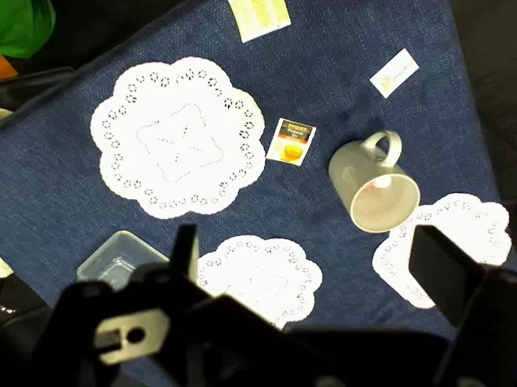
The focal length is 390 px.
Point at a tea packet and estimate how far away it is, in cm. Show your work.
Position in the image: (291, 140)
Opposite edges: (284, 161), (298, 123)
Apparent size = sqrt((298 - 284)**2 + (161 - 123)**2) = 40 px
True size ~ 6.2 cm
Distance from the camera = focal length * true size / apparent size = 390 * 6.2 / 40 = 60.5 cm
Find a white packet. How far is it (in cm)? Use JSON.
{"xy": [394, 72], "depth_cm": 54.2}
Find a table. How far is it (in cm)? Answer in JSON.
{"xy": [322, 80], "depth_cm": 54.1}
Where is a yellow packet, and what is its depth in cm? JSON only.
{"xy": [260, 15], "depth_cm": 49.1}
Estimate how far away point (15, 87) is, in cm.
76.3
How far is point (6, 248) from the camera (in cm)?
64.3
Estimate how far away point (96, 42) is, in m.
1.16
